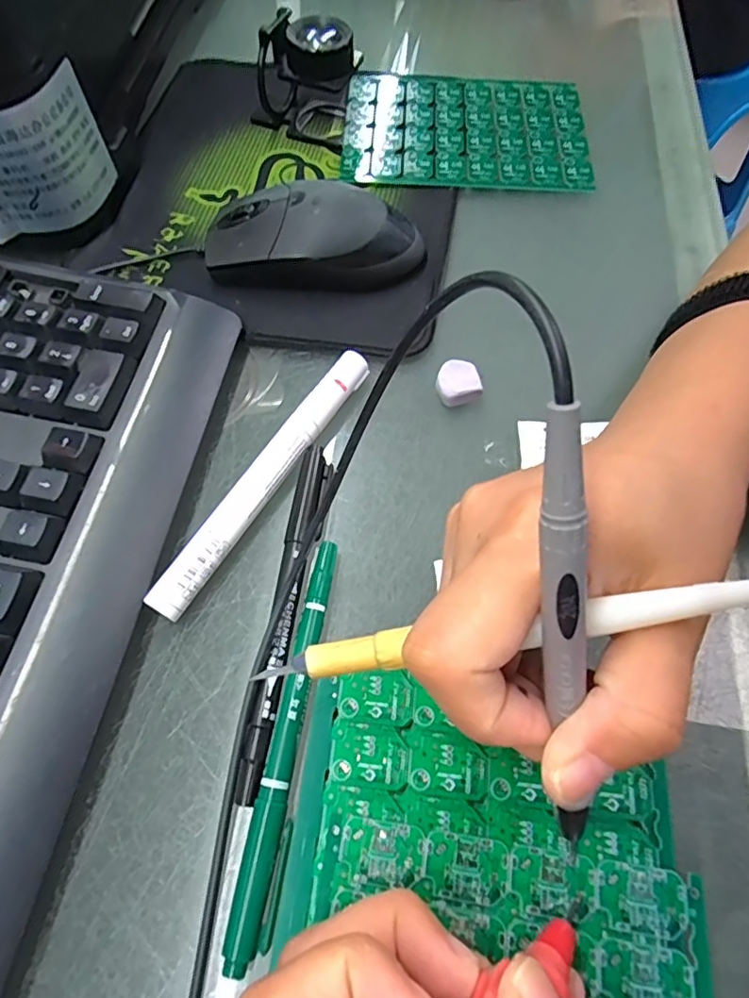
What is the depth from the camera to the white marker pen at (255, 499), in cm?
24.8
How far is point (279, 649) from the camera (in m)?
0.22
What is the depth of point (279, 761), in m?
0.20
